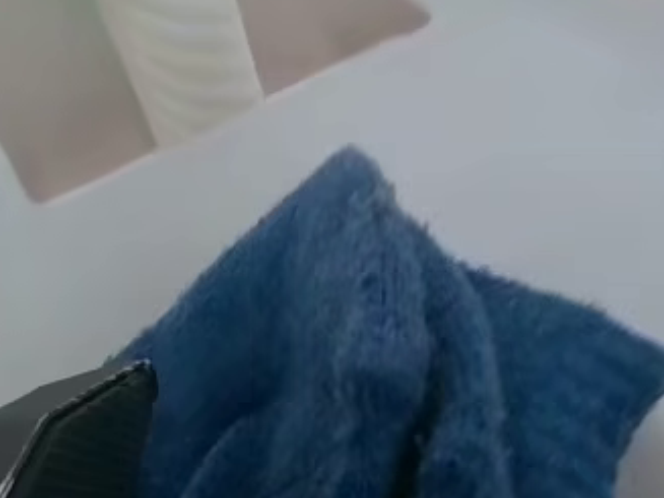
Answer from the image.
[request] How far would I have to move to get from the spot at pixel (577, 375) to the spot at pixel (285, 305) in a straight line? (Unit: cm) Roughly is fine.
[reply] 4
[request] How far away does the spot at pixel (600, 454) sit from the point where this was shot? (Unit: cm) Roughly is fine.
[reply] 10
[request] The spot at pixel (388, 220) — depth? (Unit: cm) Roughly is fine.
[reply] 10
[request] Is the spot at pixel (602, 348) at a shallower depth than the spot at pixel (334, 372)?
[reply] No.
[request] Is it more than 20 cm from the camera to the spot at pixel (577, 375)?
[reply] No.
